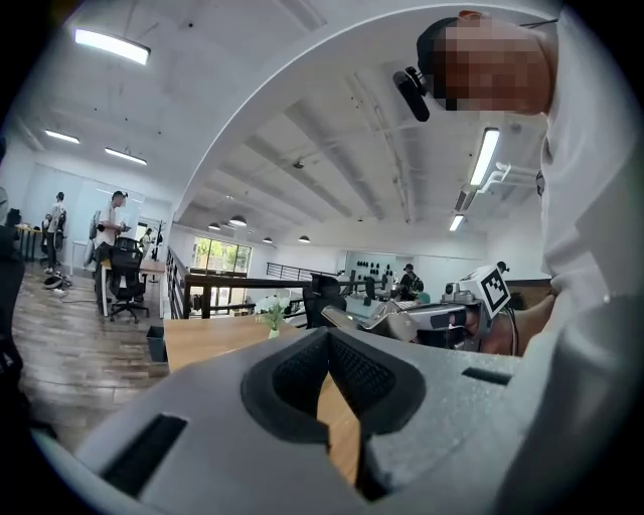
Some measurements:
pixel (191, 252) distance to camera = 211.7 inches.
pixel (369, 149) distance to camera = 102.6 inches.
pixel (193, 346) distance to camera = 20.0 inches.
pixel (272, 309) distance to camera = 26.1 inches.
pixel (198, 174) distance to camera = 61.1 inches.
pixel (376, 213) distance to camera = 208.5 inches.
